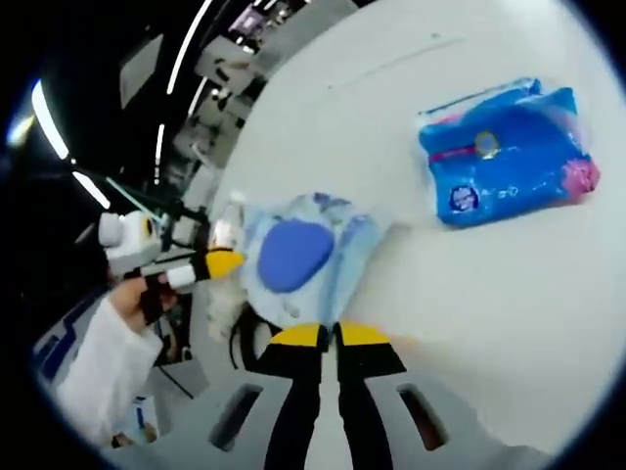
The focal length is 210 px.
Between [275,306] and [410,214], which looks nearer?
[410,214]

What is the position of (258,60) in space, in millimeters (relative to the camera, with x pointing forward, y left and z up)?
(1982, 887, 2262)

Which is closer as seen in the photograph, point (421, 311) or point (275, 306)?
point (421, 311)

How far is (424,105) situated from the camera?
156 millimetres

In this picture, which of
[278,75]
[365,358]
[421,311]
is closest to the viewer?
[365,358]

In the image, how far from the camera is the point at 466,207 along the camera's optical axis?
0.348 feet

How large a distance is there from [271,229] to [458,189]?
193 mm

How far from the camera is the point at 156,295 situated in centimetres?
19.3

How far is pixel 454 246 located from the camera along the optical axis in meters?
0.113

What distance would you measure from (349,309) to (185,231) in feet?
5.802

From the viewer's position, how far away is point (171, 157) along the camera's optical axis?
11.936 feet

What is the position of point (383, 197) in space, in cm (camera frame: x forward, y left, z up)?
(16.3, -4.8, 2.6)

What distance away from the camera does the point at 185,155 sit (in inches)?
149.60

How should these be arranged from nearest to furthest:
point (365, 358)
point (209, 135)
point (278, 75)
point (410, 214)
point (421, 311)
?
point (365, 358) < point (421, 311) < point (410, 214) < point (278, 75) < point (209, 135)

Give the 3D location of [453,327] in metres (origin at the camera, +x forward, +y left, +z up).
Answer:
(0.097, -0.077, -0.059)

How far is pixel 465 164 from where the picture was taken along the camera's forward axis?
110mm

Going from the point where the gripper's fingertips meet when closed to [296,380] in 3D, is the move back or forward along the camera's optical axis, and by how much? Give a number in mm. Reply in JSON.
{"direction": "back", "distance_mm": 69}

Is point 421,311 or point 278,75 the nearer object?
point 421,311

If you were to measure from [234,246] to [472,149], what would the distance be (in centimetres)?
31.2

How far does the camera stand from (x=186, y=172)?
156.77 inches

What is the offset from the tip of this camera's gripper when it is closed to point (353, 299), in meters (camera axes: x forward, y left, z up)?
(0.027, -0.011, 0.001)

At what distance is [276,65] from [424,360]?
3.101 meters

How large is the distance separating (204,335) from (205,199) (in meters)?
1.691

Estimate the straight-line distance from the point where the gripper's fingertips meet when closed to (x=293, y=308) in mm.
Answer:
50

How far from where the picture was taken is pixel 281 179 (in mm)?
302

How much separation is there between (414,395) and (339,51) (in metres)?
0.549

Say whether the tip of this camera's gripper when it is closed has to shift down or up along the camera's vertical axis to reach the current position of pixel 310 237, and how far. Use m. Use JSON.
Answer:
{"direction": "up", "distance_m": 0.048}
